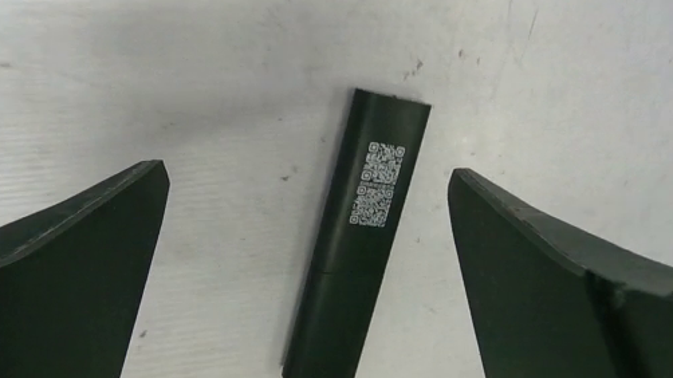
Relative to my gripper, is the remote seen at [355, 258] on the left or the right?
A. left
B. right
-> B
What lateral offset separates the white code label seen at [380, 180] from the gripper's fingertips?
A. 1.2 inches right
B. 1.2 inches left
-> A
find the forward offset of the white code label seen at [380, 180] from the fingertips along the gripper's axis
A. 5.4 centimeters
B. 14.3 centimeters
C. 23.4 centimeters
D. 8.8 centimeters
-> A
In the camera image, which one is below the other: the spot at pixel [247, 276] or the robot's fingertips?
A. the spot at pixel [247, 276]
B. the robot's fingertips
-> A
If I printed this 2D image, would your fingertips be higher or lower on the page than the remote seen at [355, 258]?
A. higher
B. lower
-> A
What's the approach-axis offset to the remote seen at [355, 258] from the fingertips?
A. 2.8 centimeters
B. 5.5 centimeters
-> A
